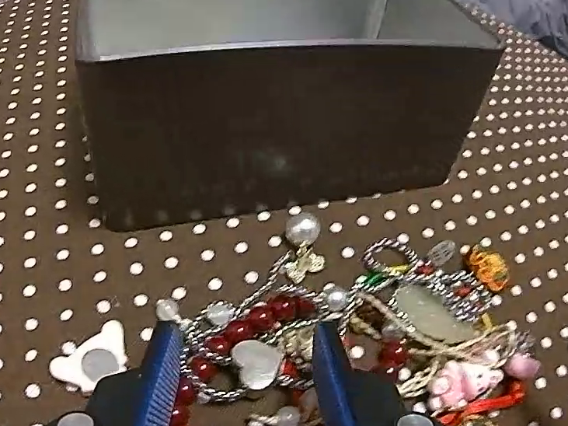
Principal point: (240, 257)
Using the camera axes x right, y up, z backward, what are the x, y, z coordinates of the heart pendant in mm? 3, -38, -123
